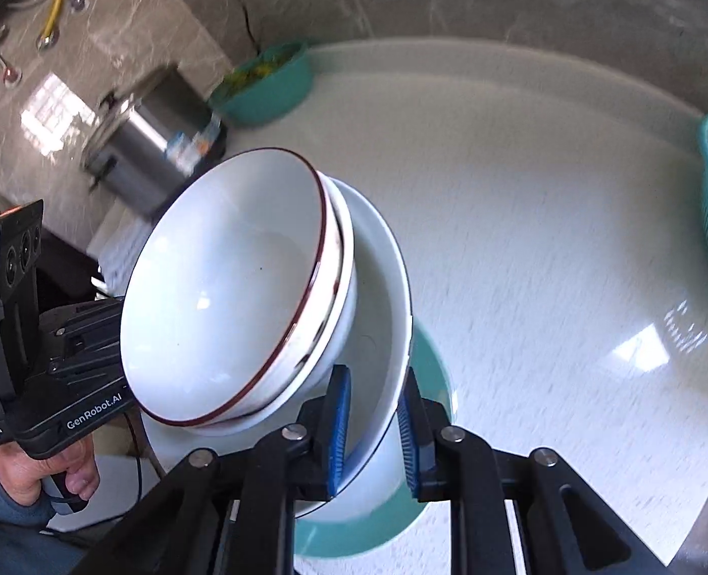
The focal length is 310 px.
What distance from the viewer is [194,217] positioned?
5.20 inches

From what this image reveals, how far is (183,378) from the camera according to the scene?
0.398 feet

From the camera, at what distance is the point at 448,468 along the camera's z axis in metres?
0.066

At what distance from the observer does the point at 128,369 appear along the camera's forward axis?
108mm

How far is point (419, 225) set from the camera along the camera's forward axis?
0.780ft

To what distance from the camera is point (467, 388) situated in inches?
6.81

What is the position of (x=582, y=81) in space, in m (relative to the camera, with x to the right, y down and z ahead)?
(0.241, -0.228, 0.210)

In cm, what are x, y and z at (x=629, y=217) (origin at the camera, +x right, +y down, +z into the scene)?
(21.4, -5.7, 16.6)

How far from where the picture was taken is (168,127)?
1.154 ft

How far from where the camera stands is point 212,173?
0.124 meters

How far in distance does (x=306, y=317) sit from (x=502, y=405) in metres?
0.137

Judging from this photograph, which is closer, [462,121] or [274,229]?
[274,229]

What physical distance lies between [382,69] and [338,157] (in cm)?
20.7

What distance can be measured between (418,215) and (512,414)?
6.49 inches

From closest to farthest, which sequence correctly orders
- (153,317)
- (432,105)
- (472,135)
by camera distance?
(153,317) < (472,135) < (432,105)

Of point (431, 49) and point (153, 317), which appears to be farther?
point (431, 49)

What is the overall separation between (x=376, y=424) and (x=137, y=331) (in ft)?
0.380

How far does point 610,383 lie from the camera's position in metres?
0.134

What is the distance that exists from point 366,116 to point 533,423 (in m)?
0.358

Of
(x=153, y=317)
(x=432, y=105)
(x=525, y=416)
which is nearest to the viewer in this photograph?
(x=153, y=317)

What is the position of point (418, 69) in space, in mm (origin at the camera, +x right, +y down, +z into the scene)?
(85, -305, 349)
